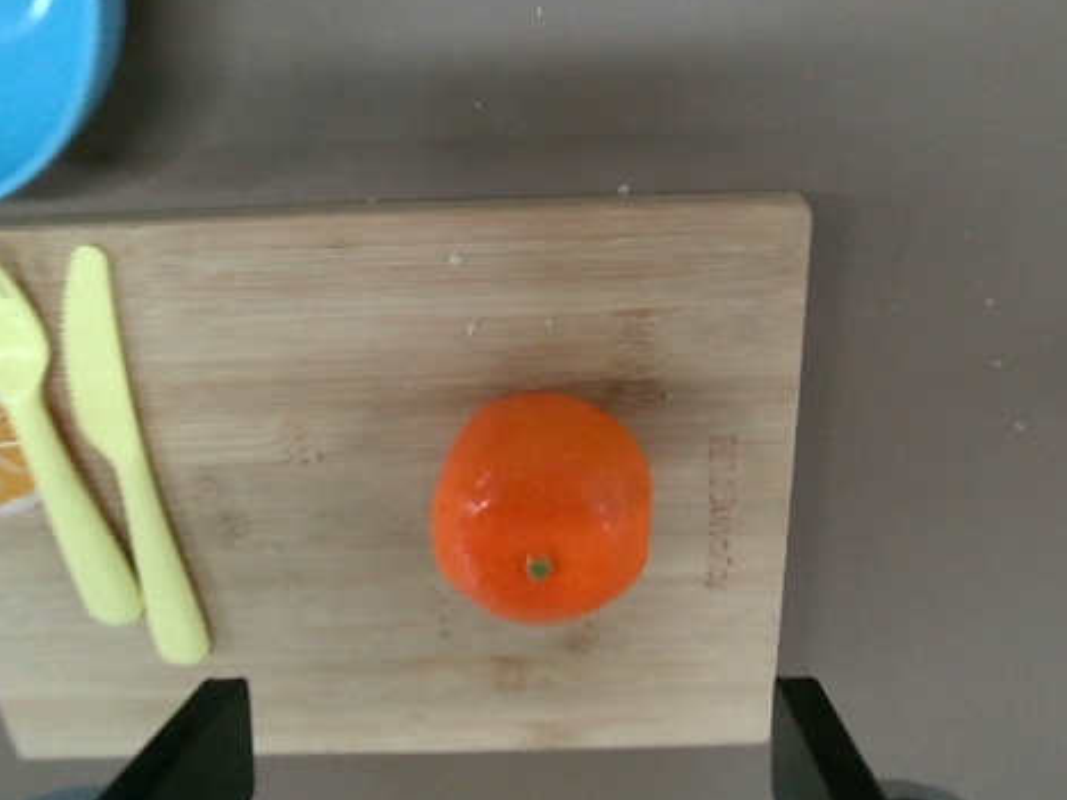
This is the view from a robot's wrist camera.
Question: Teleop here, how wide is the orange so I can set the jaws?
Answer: 68 mm

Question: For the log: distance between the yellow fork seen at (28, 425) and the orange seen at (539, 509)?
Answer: 186 mm

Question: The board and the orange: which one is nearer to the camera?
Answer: the orange

